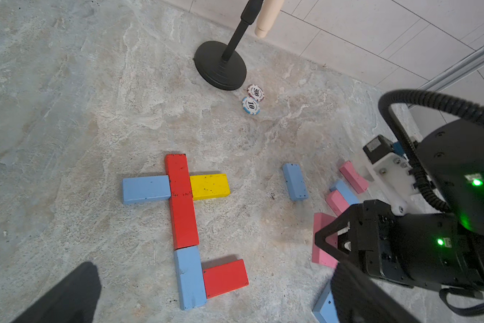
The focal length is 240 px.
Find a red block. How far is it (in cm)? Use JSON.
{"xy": [225, 278], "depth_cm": 30.4}
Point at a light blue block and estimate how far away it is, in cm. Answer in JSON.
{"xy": [291, 169], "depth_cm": 43.2}
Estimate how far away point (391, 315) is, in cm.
6.5
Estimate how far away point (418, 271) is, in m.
0.21
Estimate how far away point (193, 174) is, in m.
0.37
